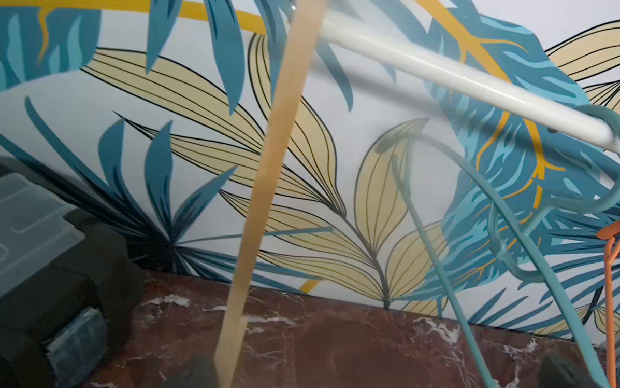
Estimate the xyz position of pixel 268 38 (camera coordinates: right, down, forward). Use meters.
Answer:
(-0.038, -0.144, 0.347)

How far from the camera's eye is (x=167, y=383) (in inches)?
3.53

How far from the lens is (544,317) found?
0.624 meters

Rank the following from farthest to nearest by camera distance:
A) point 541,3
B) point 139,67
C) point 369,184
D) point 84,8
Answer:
point 369,184 → point 139,67 → point 84,8 → point 541,3

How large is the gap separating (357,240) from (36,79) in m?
0.399

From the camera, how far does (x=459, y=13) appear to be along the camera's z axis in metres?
0.313

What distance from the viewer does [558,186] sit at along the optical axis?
0.434 meters

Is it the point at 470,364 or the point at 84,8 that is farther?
the point at 470,364

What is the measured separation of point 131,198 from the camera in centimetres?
48.8

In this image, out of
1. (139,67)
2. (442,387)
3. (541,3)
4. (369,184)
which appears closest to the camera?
(541,3)

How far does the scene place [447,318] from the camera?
2.029 feet

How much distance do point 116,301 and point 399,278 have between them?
381 millimetres

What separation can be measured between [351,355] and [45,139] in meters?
0.461

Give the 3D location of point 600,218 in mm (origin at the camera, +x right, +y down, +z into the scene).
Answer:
(444, 37, 463)

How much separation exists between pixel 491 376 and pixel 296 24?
0.632 metres

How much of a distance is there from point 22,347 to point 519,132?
507 mm

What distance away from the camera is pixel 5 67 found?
1.275ft

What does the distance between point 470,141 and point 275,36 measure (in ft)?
0.832

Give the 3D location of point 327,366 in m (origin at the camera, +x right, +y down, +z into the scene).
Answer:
(0.030, 0.231, 0.519)

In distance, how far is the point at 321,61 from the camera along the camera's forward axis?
0.357 m

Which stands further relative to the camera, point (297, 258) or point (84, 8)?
point (297, 258)

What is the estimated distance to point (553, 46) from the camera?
1.056ft

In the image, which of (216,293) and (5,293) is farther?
(216,293)
